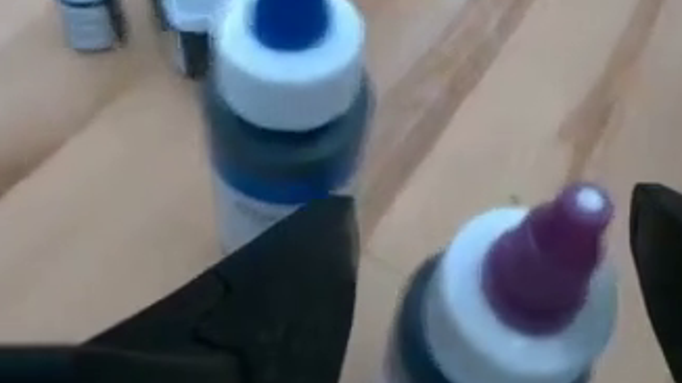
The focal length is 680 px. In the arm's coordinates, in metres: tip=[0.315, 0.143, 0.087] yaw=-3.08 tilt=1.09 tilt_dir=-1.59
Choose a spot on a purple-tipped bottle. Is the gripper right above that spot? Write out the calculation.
Purple-tipped bottle: at (496, 312)
Spot straight below the gripper: (497, 210)
Offset right in the image ≈ -0.001 m
Offset up in the image ≈ -0.018 m
Image right, in the arm's axes = (cos(yaw), sin(yaw)) = (cos(-3.08), sin(-3.08)) = (-0.998, -0.062)
Image up, in the arm's axes = (-sin(yaw), cos(yaw)) = (0.062, -0.998)
Move = offset right × image right + offset up × image up = -0.001 × (-0.998, -0.062) + (-0.018) × (0.062, -0.998) = (0.000, 0.018) m
New position = tip + move = (0.315, 0.143) + (0.000, 0.018) = (0.315, 0.161) m
Length of the move = √(0.000² + 0.018²) = 0.018 m
Lined up (within 0.02 m)? 0.018 < 0.02, so yes
